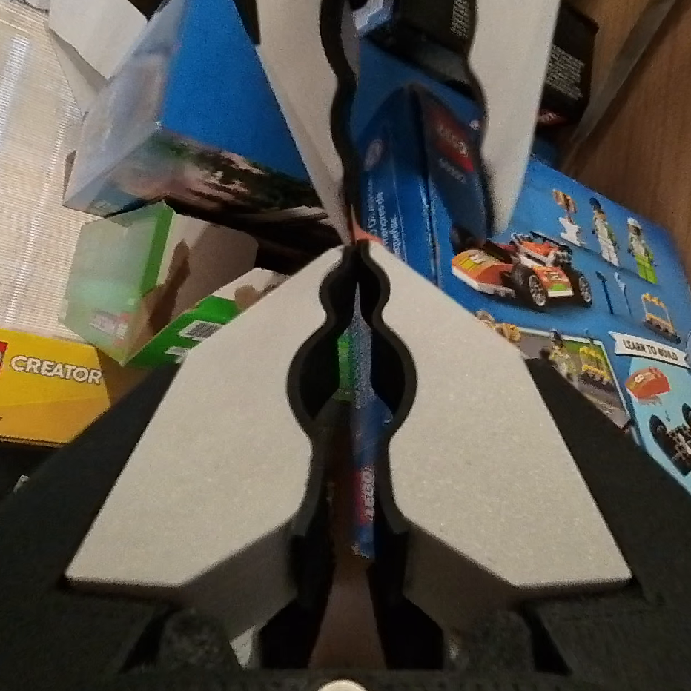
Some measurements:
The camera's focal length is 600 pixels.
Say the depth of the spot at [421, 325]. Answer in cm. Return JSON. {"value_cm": 10.4}
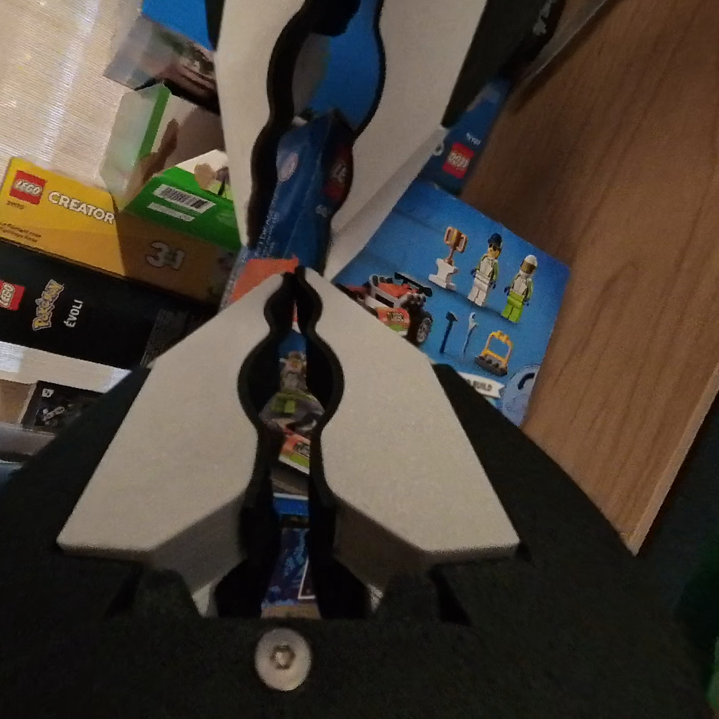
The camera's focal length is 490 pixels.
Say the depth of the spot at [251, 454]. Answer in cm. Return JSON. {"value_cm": 7.7}
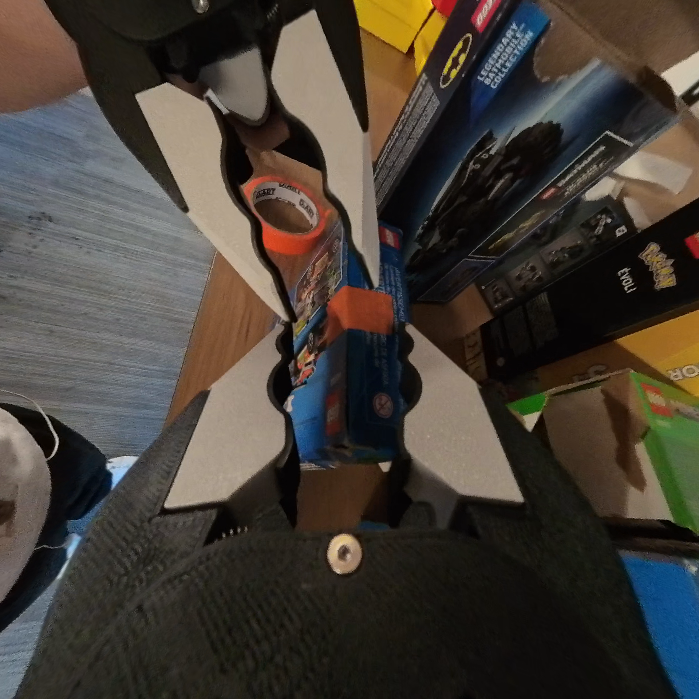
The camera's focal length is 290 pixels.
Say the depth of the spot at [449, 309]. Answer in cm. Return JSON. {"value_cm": 43.0}
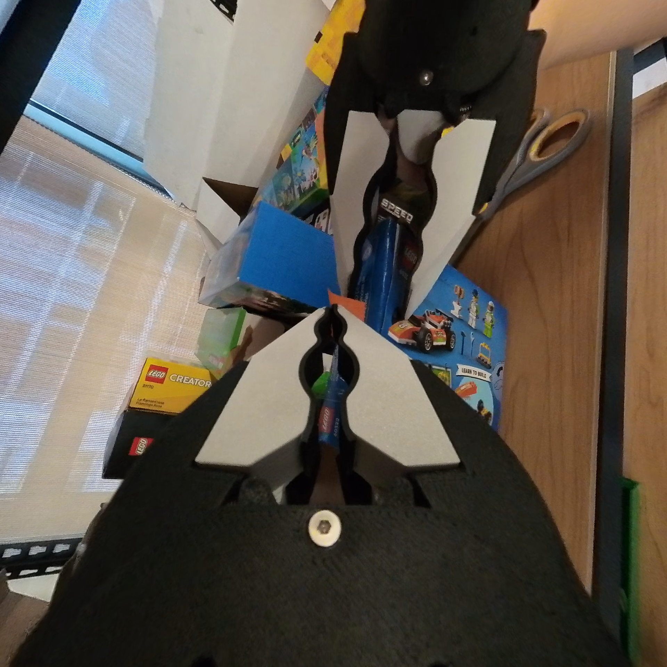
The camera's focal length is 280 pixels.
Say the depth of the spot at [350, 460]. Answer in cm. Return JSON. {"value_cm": 7.8}
